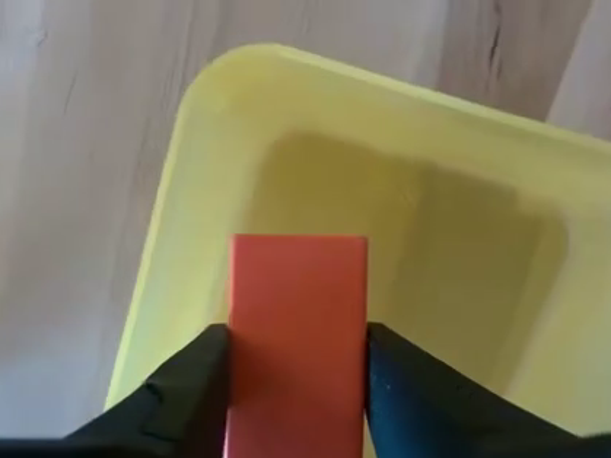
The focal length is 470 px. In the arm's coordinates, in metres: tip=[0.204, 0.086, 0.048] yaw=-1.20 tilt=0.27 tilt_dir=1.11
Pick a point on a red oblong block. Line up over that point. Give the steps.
Red oblong block: pixel (298, 318)
Where the gripper would land: (297, 349)
Gap right in the picture ~ 0.001 m
Gap up in the picture ~ 0.010 m
Picture right, in the arm's axes = (cos(yaw), sin(yaw)) = (cos(-1.20), sin(-1.20)) = (0.362, -0.932)
Picture up, in the arm's axes = (-sin(yaw), cos(yaw)) = (0.932, 0.362)
Move = gap right * picture right + gap up * picture up = 0.001 * (0.362, -0.932) + 0.010 * (0.932, 0.362) = (0.010, 0.003) m
New position = tip + move = (0.204, 0.086) + (0.010, 0.003) = (0.214, 0.089) m
Length of the move = sqrt(0.010**2 + 0.003**2) = 0.010 m
Lined up to begin with (within 0.02 m)? 0.010 < 0.02, so yes
